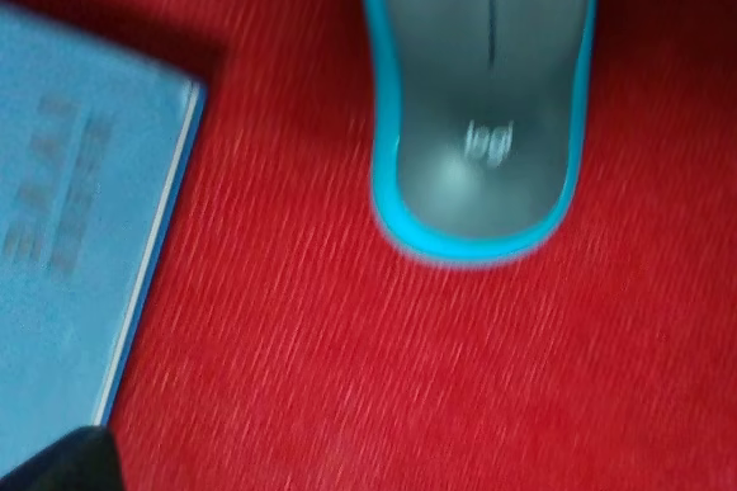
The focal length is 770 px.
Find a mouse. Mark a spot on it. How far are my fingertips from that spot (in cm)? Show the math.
Where the fingertips would meet: pixel (434, 474), depth: about 12.4 cm
Mouse: pixel (482, 111), depth: about 17.9 cm
Forward = object depth - fingertip depth = 17.9 - 12.4 = 5.5 cm
Right of the fingertips: about 1.3 cm
Down from the fingertips: about -7.1 cm
Distance = sqrt(forward^2 + right^2 + down^2) = sqrt(5.5^2 + 1.3^2 + (-7.1)^2) = 9.1 cm
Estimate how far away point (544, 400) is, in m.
0.228
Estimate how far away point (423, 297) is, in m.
0.218
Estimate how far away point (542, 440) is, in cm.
23.0
